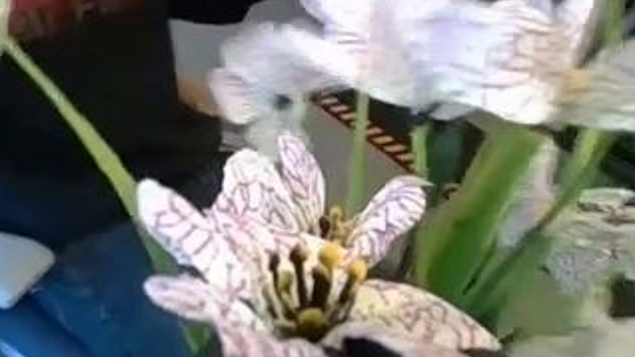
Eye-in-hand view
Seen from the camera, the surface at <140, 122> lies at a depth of 82.7 centimeters.
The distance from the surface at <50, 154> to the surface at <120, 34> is 17.4 centimeters.
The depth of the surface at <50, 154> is 76.1 centimeters.
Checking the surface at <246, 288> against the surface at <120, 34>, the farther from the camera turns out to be the surface at <120, 34>.
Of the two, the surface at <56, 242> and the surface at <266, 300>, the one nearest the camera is the surface at <266, 300>.
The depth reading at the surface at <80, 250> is 78.5 centimeters.
